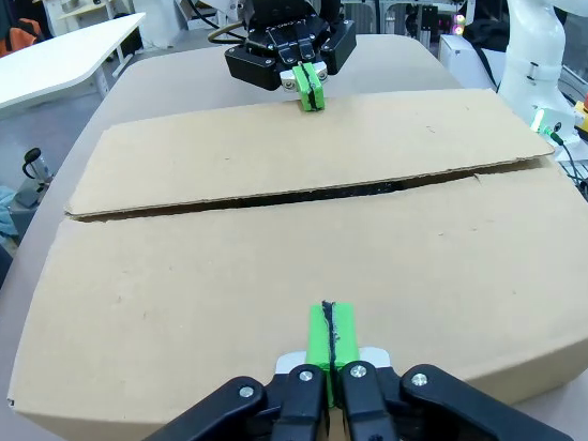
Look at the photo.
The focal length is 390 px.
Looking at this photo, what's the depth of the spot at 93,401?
It's about 143 mm away.
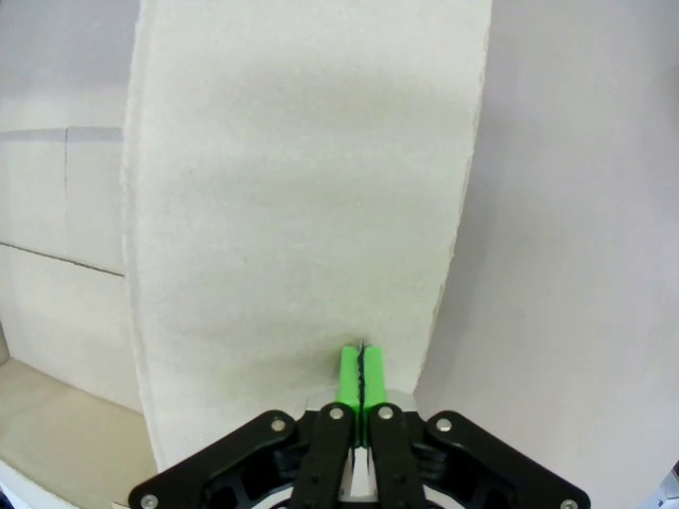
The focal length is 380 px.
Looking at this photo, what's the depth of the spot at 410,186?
It's about 118 mm away.
